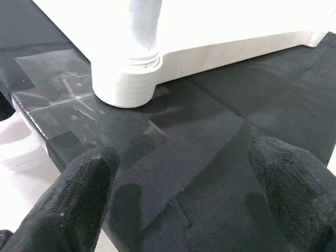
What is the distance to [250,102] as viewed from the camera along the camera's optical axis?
0.773 ft

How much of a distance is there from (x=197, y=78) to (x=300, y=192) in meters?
0.19

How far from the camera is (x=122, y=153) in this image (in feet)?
0.48

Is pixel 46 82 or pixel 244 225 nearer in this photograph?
pixel 244 225

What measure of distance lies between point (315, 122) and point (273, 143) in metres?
0.19

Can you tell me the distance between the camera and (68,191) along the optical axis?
65mm

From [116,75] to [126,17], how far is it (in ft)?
0.14

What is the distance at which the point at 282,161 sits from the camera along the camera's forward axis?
77 mm

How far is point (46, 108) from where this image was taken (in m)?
0.16

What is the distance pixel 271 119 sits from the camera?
0.734ft

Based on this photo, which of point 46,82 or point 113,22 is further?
point 46,82

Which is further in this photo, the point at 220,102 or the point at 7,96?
the point at 220,102

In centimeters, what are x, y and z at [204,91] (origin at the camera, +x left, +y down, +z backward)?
(-3.6, -3.6, -22.7)

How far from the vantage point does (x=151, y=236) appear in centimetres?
11.4

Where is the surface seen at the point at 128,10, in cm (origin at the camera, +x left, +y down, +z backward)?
(2.6, -7.0, -12.8)

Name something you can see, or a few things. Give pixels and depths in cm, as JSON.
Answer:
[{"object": "socket", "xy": [124, 87], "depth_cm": 16.2}]

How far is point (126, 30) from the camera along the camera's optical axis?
137 mm

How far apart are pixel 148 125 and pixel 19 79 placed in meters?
0.11
